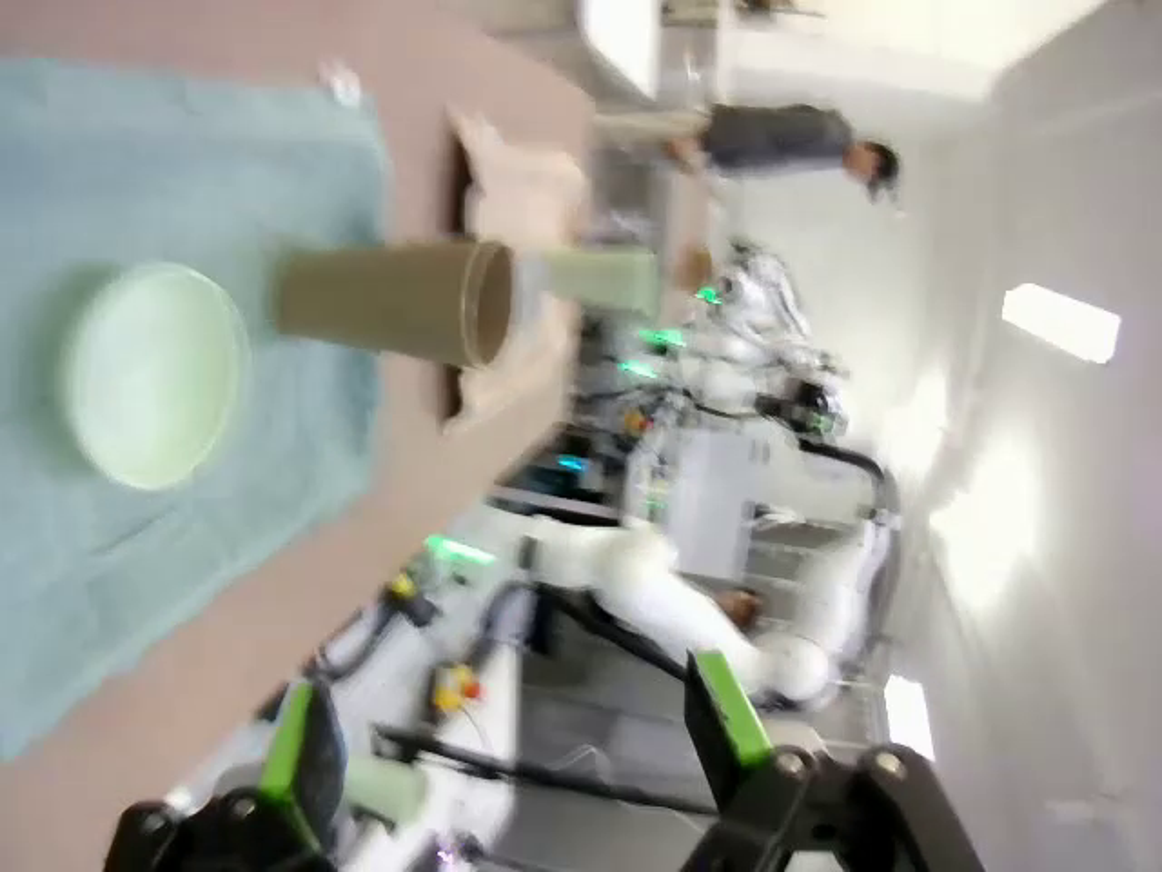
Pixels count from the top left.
Measure the width of the tan-brown cup @ 433,300 from the image. (Unit: mm) Leave out the unit. 68
the depth at the white bowl? (Unit: mm) Leave out the unit. 333
